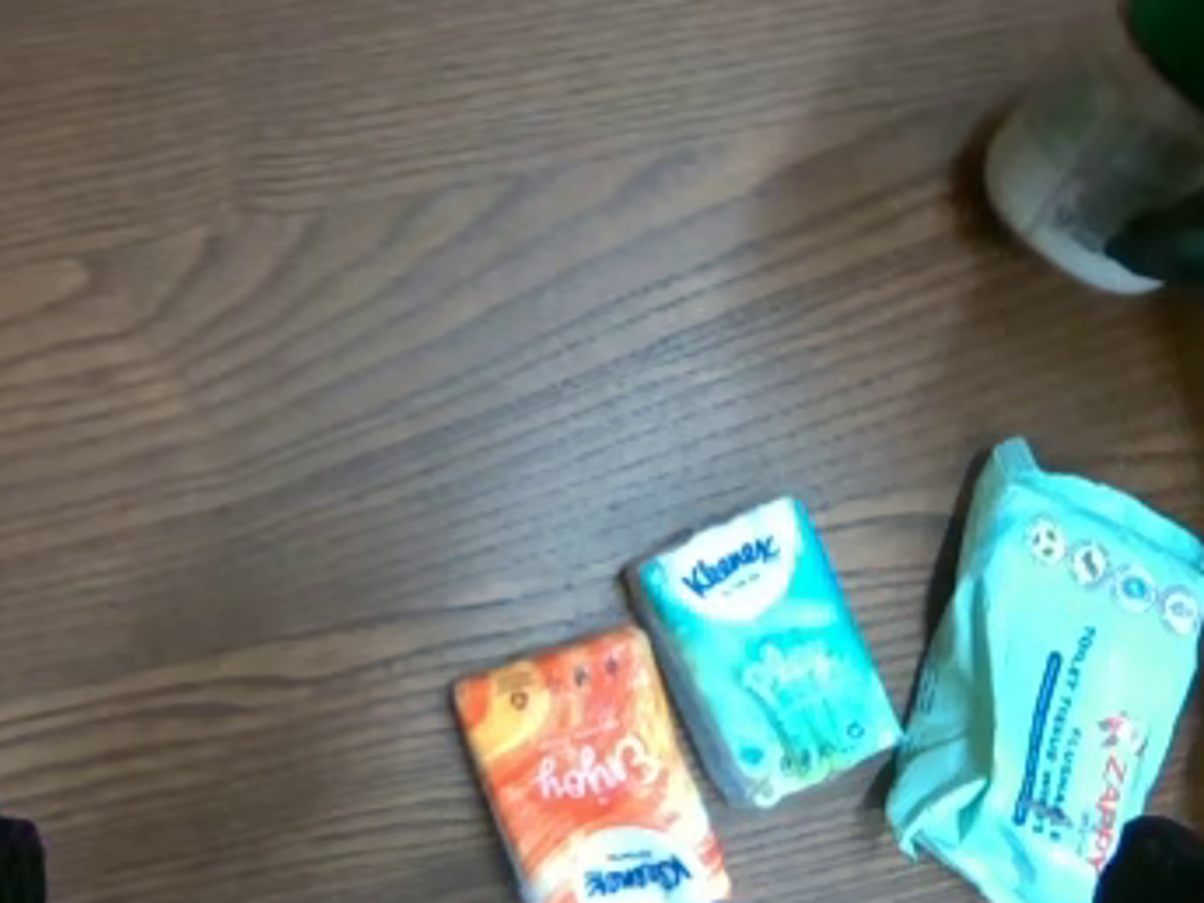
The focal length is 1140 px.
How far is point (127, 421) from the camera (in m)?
0.324
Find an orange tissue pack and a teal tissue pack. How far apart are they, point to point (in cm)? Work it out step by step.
Orange tissue pack: pixel (568, 719), depth ≈ 29.3 cm
Teal tissue pack: pixel (740, 596), depth ≈ 30.2 cm
Gap across the image ≈ 5.5 cm
Depth gap = 30.2 − 29.3 = 0.9 cm
Straight-line distance = √(gap across the image² + depth gap²) = √(5.5² + 0.9²) = 5.6 cm
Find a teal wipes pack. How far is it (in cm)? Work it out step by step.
Pixel: (1065, 649)
Edges: (976, 882), (1117, 491)
Apparent span = √((1117 − 976)² + (882 − 491)²) = 416 px
Physical span ≈ 11.8 cm
Distance = focal length × physical span ÷ apparent span = 1140 × 11.8 ÷ 416 = 32.3 cm
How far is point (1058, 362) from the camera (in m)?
0.354
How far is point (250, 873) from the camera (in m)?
0.309
